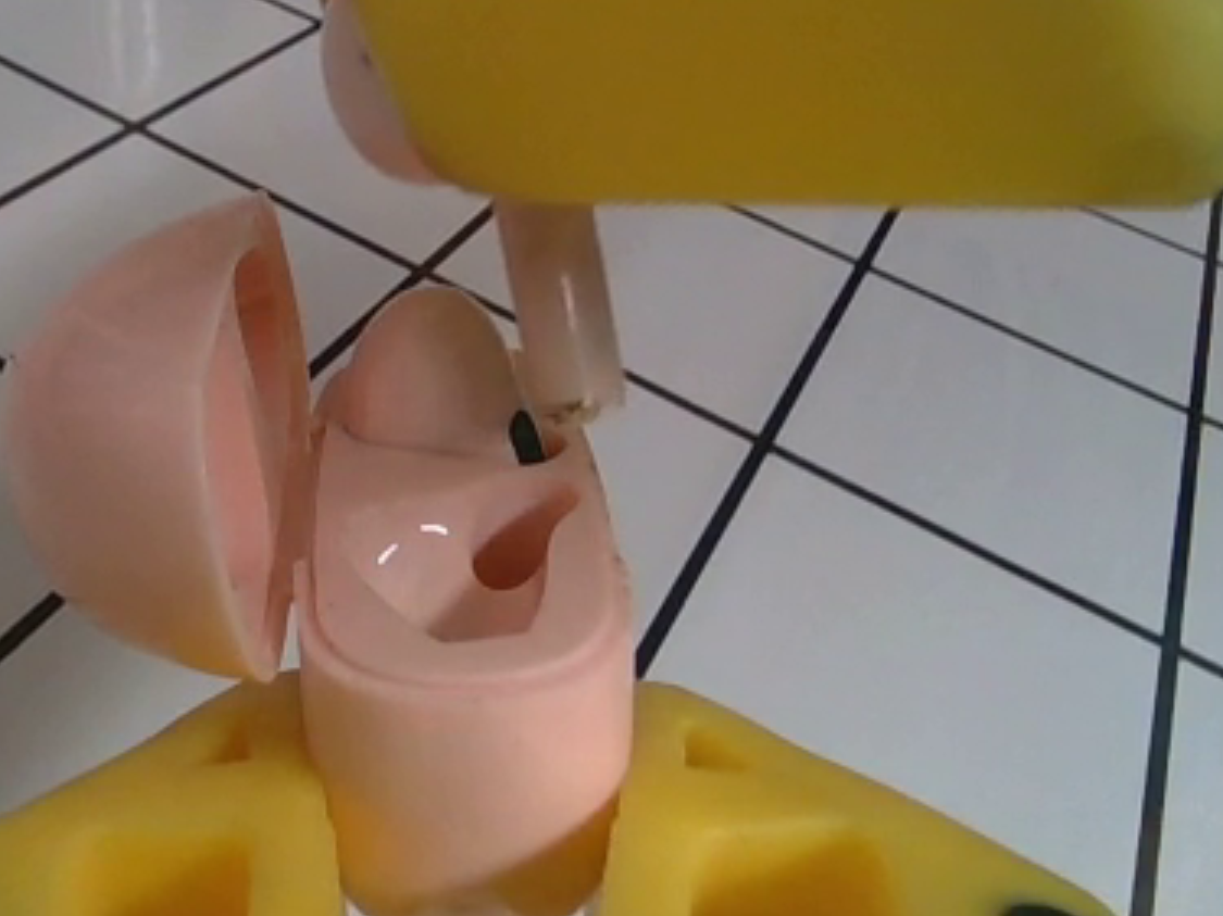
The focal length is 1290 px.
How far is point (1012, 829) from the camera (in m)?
0.245
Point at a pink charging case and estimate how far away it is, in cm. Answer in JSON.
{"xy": [200, 503], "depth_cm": 6.8}
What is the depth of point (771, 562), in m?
0.289
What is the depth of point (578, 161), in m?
0.062
